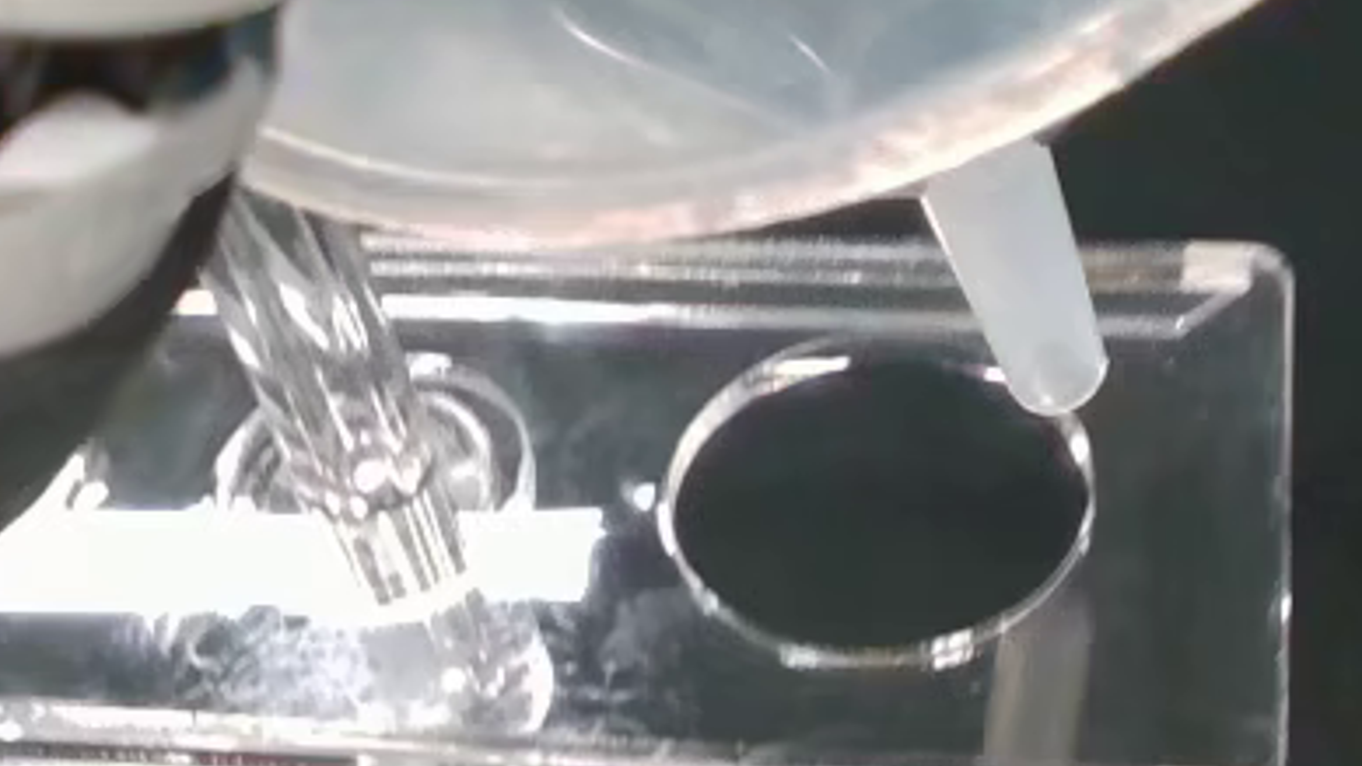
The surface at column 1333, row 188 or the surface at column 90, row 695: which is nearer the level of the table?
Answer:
The surface at column 1333, row 188
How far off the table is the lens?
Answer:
35.2 cm
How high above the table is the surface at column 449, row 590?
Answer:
18.1 cm
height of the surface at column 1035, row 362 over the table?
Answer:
19.1 cm
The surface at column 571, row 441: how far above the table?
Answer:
18.2 cm
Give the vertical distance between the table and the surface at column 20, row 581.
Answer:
18.2 cm
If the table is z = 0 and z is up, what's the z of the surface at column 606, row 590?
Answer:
18.1 cm
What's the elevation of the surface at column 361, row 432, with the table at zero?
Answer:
18.9 cm
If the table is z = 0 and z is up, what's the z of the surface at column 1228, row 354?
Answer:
17.9 cm
